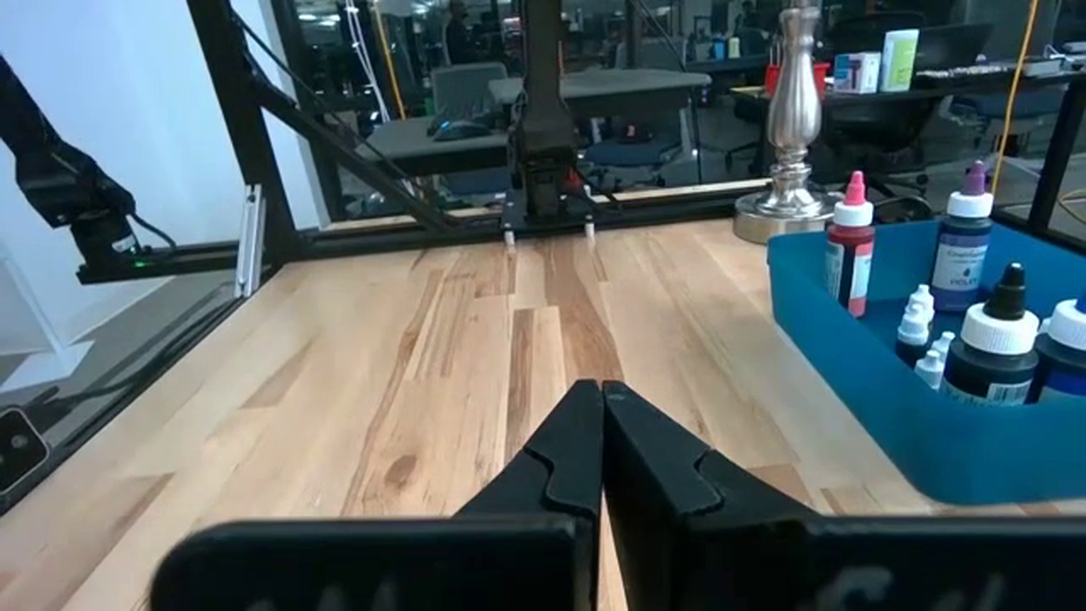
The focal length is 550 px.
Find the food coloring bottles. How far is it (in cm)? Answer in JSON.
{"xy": [966, 240], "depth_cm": 42.7}
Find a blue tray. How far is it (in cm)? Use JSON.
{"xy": [881, 406], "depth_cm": 31.3}
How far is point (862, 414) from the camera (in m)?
0.339
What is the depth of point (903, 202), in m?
0.622
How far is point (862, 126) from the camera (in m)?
3.173
